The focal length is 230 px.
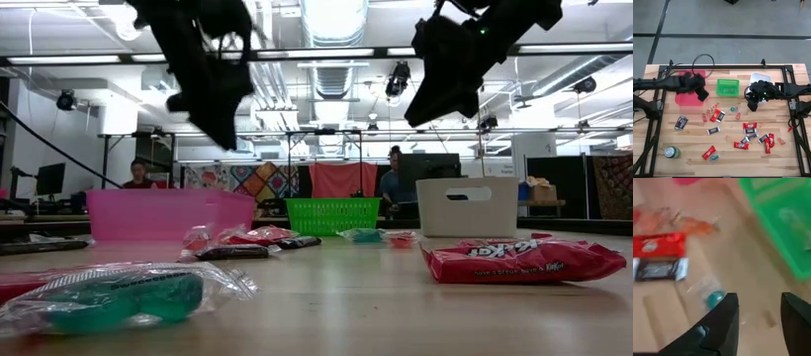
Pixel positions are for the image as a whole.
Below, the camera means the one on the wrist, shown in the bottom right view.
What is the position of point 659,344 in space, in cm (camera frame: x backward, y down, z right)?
(-27.5, 8.9, -7.1)

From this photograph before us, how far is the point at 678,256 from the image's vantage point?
1.035ft

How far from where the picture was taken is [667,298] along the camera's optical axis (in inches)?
11.70

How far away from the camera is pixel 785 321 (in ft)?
0.314

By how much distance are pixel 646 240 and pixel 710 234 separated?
87mm

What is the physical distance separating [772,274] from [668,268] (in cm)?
13.2

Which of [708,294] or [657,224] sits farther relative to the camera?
[657,224]

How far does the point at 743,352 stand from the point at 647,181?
12.19 inches

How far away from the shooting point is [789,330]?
92mm

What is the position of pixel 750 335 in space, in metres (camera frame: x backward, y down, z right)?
(-0.255, 0.075, 0.032)

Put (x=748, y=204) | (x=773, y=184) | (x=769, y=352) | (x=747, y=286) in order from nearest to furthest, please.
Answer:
(x=769, y=352)
(x=747, y=286)
(x=773, y=184)
(x=748, y=204)

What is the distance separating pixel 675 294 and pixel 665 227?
0.103 metres

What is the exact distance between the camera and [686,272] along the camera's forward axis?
1.003 ft

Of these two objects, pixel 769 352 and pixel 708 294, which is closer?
pixel 769 352

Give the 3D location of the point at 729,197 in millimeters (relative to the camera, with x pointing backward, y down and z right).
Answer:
(-345, -102, 12)

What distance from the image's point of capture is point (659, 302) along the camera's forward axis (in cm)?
29.7

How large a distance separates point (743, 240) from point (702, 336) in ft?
0.825

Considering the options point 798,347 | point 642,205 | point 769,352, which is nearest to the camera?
point 798,347

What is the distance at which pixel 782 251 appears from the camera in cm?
22.8

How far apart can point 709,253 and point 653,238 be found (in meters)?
0.079

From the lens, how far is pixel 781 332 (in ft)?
0.819

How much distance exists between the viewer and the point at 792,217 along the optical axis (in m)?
0.293

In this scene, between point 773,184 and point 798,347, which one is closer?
point 798,347
